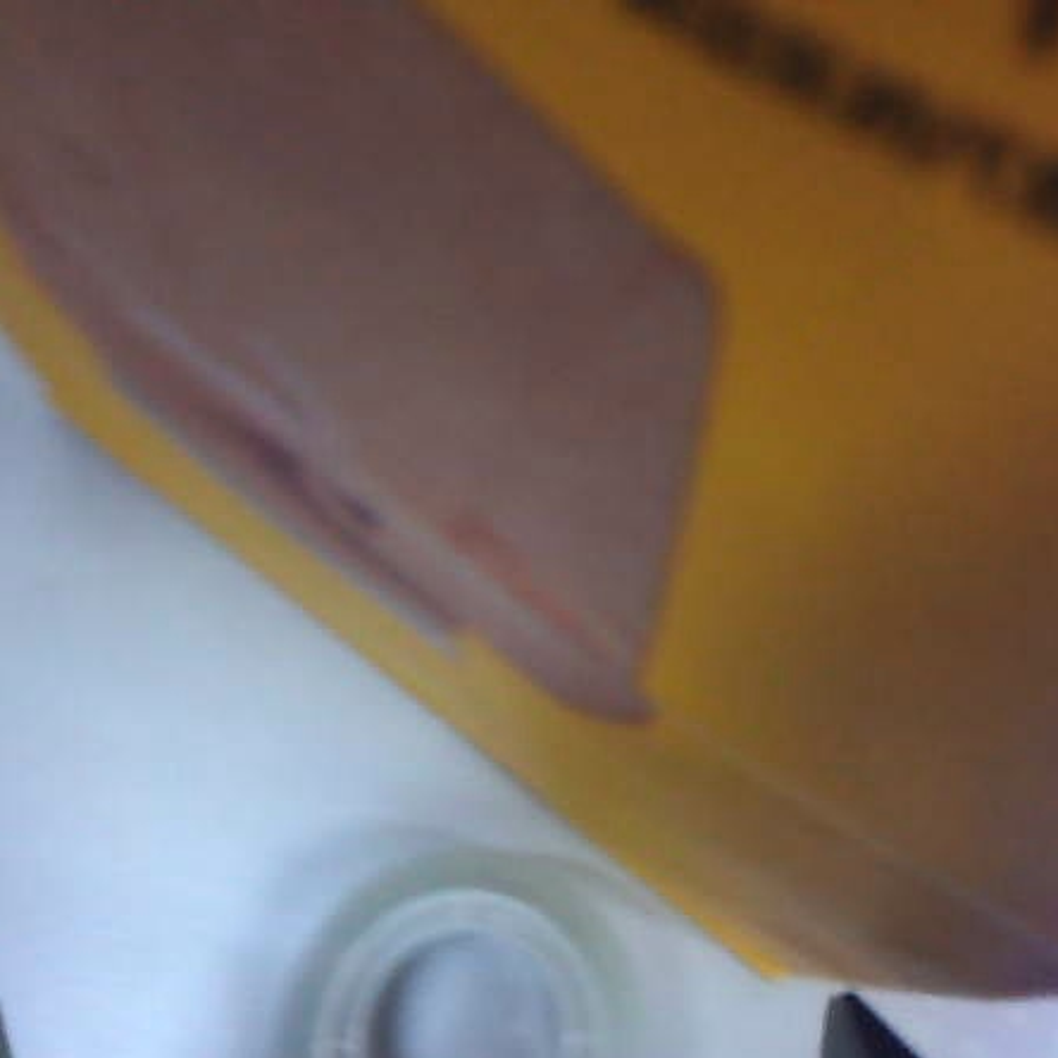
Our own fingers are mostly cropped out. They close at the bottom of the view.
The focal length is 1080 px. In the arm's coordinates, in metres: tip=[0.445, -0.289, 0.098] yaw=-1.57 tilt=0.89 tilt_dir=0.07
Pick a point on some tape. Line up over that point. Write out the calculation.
Tape: at (444, 1025)
Where the gripper would land: (481, 1009)
Gap right in the image ≈ -0.006 m
Gap up in the image ≈ -0.002 m
Image right, in the arm's axes = (cos(yaw), sin(yaw)) = (cos(-1.57), sin(-1.57)) = (0.001, -1.000)
Image up, in the arm's axes = (-sin(yaw), cos(yaw)) = (1.000, 0.001)
Move = gap right × image right + gap up × image up = -0.006 × (0.001, -1.000) + (-0.002) × (1.000, 0.001) = (-0.002, 0.006) m
Goal = tip + move = (0.445, -0.289) + (-0.002, 0.006) = (0.443, -0.283) m
Length of the move = √((-0.002)² + 0.006²) = 0.006 m
Lined up before moving (within 0.02 m)? 0.006 < 0.02, so yes
